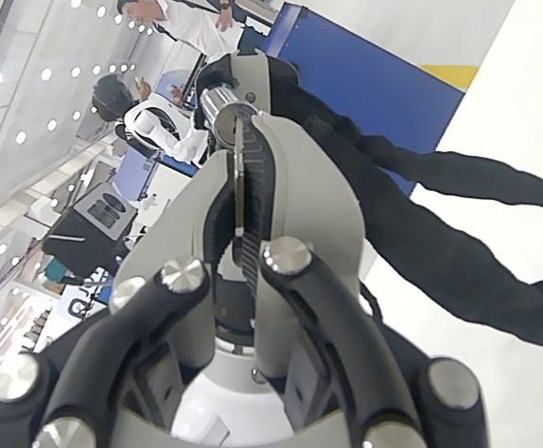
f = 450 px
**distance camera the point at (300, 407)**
Approximately 9.4 cm.

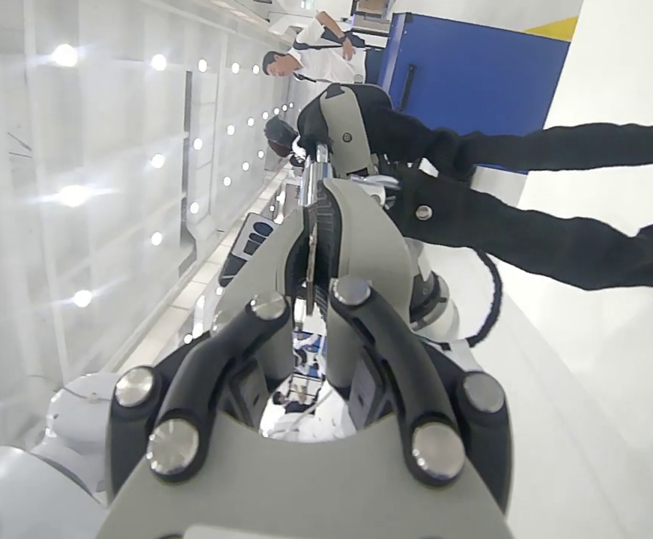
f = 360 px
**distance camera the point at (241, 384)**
Approximately 8.4 cm.

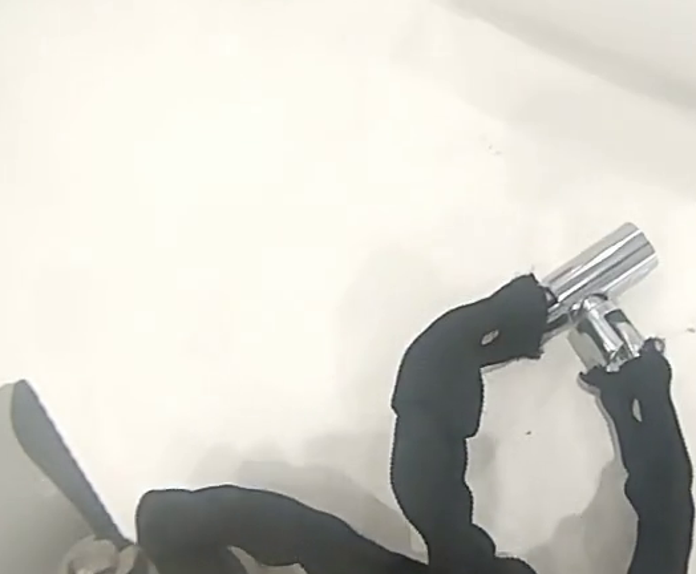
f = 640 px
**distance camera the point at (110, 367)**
Approximately 25.5 cm.

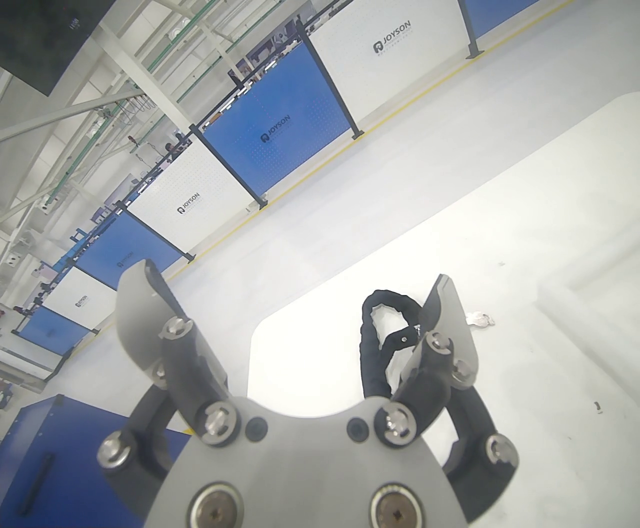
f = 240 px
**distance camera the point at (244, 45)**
Approximately 443.2 cm.

